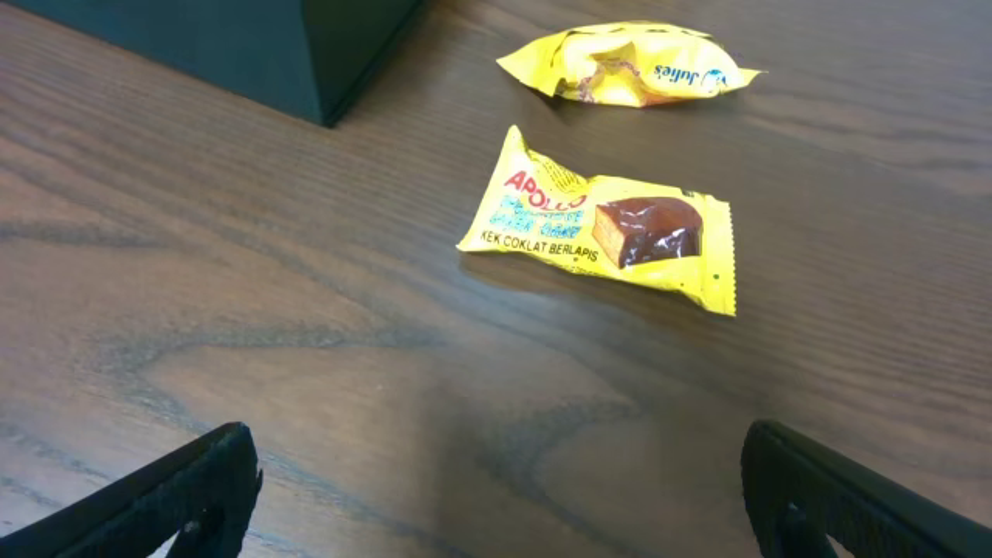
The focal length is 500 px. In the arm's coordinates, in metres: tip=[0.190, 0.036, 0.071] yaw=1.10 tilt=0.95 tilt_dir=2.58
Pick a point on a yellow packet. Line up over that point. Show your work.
Yellow packet: pixel (631, 231)
Spot straight below the gripper: (457, 503)
Offset right in the image ≈ 0.060 m
Offset up in the image ≈ 0.096 m
Image right, in the arm's axes = (cos(yaw), sin(yaw)) = (cos(1.10), sin(1.10)) = (0.454, 0.891)
Image up, in the arm's axes = (-sin(yaw), cos(yaw)) = (-0.891, 0.454)
Move = offset right * image right + offset up * image up = 0.060 * (0.454, 0.891) + 0.096 * (-0.891, 0.454) = (-0.058, 0.097) m
Goal = tip + move = (0.190, 0.036) + (-0.058, 0.097) = (0.132, 0.133) m
Distance to move = sqrt((-0.058)^2 + 0.097^2) = 0.113 m
Lined up already (within 0.02 m)? 0.113 >= 0.02, so no
